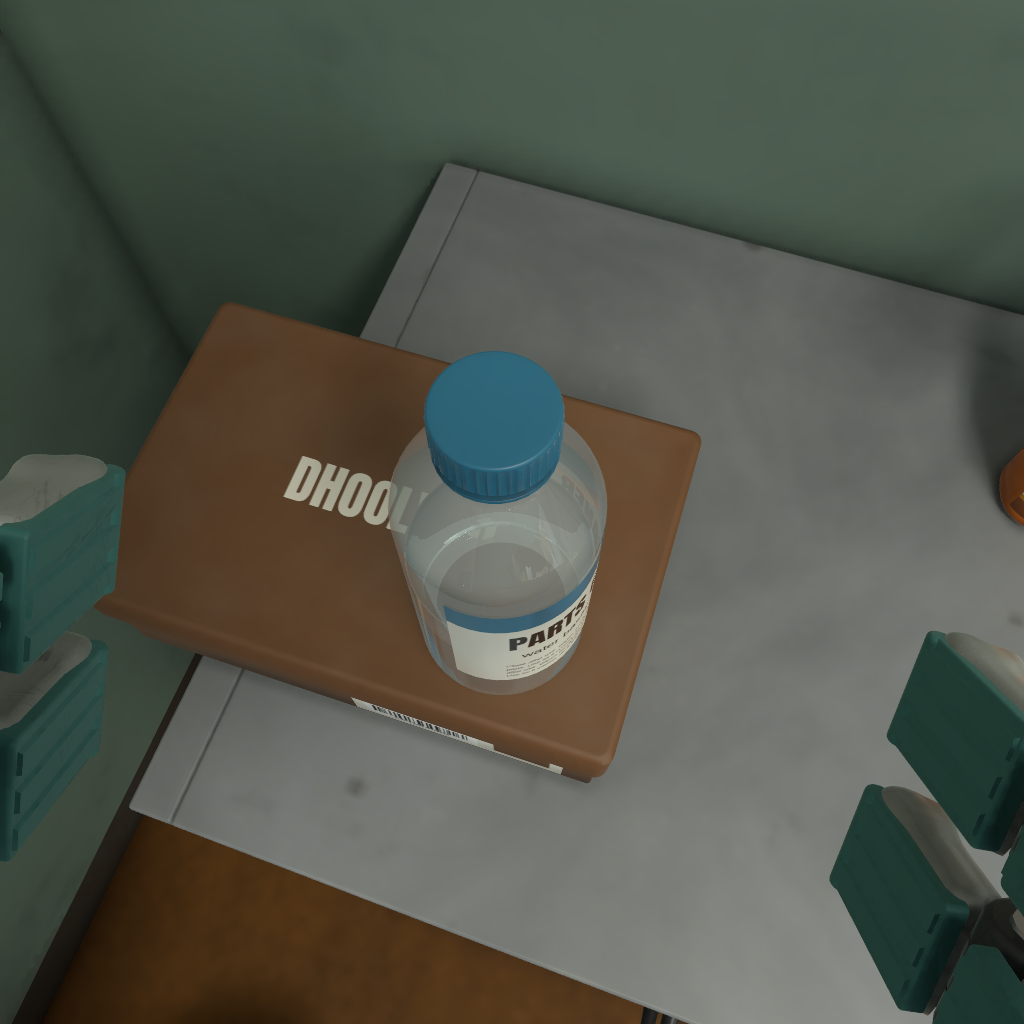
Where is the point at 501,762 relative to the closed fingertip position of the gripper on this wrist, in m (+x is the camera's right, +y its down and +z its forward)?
(-0.005, 0.100, 0.335)

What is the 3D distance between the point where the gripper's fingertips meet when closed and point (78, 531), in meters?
0.065

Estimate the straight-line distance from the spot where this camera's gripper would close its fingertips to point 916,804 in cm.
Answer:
6.6

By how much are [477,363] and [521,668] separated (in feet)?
0.485

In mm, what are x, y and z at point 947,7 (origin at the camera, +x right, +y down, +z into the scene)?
(204, -237, 443)

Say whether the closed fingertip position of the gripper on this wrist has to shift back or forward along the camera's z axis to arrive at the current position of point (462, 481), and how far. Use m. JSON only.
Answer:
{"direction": "forward", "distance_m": 0.112}

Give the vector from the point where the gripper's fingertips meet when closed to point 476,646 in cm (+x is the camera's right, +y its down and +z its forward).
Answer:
(-1.2, 2.1, 19.2)

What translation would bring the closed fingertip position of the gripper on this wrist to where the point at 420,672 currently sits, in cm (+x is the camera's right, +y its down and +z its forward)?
(-3.9, 4.3, 26.8)

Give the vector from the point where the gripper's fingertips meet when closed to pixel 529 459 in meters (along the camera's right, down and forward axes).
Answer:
(0.005, -0.041, 0.102)

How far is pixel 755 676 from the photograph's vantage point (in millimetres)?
499

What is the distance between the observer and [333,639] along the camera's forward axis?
1.381 ft

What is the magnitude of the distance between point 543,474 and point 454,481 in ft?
0.081

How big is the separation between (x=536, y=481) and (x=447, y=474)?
0.025 m

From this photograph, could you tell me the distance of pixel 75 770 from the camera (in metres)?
0.138

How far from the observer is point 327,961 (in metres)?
1.257

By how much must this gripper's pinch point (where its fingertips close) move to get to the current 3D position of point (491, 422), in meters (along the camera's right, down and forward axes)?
(-0.005, -0.051, 0.106)

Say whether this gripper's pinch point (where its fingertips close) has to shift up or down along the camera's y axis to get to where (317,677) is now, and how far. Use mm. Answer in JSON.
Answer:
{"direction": "down", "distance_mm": 48}

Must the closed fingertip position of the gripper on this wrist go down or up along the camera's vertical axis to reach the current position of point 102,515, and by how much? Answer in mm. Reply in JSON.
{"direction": "up", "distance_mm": 27}

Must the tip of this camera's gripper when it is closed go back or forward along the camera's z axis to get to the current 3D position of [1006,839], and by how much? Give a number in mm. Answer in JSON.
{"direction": "back", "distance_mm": 22}

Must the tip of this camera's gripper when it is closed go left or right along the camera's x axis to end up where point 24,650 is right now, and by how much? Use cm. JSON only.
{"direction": "left", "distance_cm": 5.8}
